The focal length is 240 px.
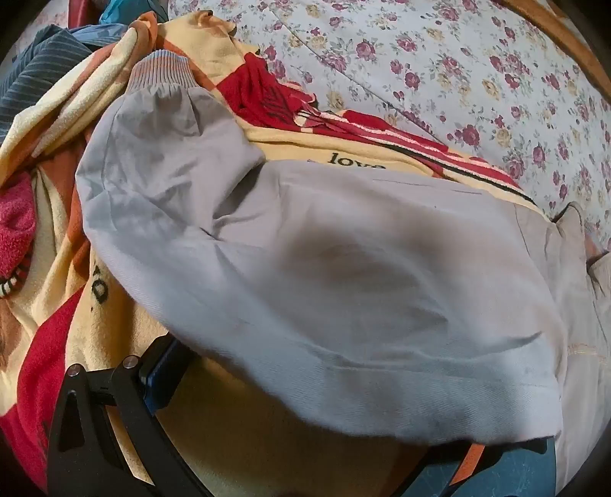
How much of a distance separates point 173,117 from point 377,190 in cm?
16.0

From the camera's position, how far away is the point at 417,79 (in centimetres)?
20.0

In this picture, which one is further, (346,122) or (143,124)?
(346,122)

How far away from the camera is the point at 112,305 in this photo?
88mm

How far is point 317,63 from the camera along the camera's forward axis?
23.1 cm

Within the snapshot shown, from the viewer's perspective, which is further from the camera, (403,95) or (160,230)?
(403,95)

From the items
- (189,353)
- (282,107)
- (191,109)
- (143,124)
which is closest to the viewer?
(189,353)

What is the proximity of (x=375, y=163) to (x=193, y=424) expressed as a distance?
0.232 meters

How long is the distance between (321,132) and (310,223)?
147 mm

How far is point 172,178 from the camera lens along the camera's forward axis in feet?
0.428

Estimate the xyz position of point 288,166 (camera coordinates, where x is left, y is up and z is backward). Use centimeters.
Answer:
(1.0, 5.9, -15.6)

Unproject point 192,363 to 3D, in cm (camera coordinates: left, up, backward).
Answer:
(4.9, -5.0, -8.9)

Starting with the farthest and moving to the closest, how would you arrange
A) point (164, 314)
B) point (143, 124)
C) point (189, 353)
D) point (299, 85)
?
point (299, 85) → point (143, 124) → point (189, 353) → point (164, 314)

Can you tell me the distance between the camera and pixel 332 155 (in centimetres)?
21.2

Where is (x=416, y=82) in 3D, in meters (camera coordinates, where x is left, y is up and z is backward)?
(-0.135, 0.200, -0.202)

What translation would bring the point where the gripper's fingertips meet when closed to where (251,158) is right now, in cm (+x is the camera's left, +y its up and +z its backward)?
(3.6, 10.1, -2.7)

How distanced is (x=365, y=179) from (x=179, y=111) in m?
0.152

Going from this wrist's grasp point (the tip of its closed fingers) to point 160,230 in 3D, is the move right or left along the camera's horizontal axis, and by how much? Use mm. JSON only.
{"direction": "left", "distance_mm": 69}

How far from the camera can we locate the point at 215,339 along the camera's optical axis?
0.065 meters

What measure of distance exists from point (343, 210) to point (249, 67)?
233mm

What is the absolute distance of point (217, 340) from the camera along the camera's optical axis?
0.066 metres

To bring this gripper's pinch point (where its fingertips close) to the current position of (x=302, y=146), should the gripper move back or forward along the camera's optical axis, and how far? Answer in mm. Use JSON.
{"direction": "forward", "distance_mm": 88}

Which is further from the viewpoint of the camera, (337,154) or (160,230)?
(337,154)

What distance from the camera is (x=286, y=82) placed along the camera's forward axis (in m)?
0.255

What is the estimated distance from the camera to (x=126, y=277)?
0.202ft

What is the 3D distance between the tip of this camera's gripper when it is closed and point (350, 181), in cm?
8.1

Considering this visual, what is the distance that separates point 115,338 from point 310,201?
128 mm
